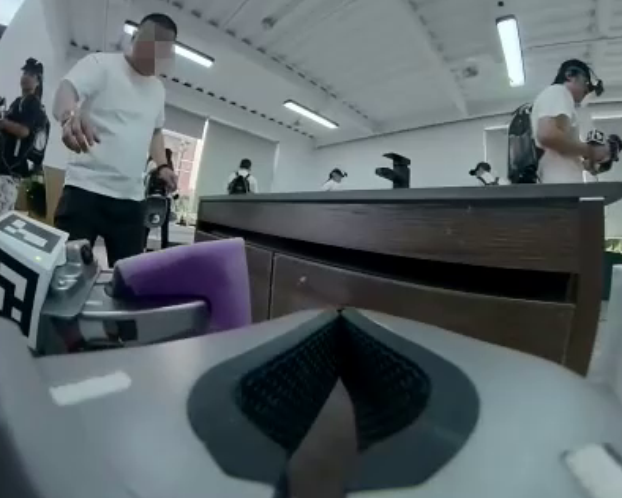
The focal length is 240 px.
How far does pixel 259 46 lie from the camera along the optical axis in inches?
93.99

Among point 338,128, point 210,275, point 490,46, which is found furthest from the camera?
point 338,128

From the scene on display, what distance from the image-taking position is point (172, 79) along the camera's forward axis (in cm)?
332.2

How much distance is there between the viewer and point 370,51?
222.8 cm

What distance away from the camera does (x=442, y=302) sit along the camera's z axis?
19.4cm

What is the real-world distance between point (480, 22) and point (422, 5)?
68.5cm

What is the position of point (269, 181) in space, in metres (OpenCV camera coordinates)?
(-0.980, -1.516, 5.305)

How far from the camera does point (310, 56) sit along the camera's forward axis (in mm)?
2495

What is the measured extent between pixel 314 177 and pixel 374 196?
5.47m

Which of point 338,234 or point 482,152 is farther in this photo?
point 482,152

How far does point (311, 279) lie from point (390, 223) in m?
0.14

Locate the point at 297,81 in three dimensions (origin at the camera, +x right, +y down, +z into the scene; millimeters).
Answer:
(-256, -2409, 2949)

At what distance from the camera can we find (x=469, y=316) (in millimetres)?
177

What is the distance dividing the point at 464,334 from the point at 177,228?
465.7 centimetres

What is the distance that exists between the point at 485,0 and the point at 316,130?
3.98 metres

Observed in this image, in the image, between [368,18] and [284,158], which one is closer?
[368,18]

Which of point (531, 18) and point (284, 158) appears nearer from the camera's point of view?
point (531, 18)

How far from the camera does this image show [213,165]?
448.5 cm

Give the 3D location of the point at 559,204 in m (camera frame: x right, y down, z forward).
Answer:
(0.179, -0.021, 0.119)

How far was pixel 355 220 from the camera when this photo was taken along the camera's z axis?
0.860 ft

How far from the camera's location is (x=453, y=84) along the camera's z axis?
2.40 meters

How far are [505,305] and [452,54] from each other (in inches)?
130.77

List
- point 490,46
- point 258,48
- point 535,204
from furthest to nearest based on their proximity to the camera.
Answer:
point 258,48 > point 490,46 > point 535,204
